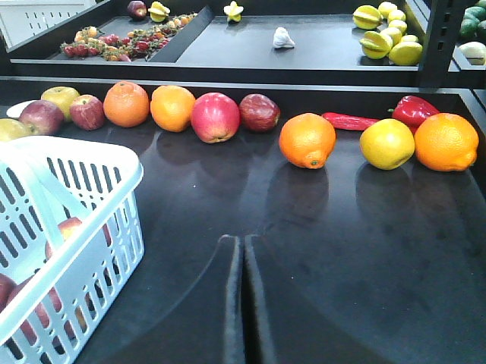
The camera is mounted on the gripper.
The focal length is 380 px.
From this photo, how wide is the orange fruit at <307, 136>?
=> 8.8 cm
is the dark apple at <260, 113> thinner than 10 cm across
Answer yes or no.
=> yes
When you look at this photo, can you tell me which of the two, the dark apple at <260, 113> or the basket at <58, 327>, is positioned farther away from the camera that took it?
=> the dark apple
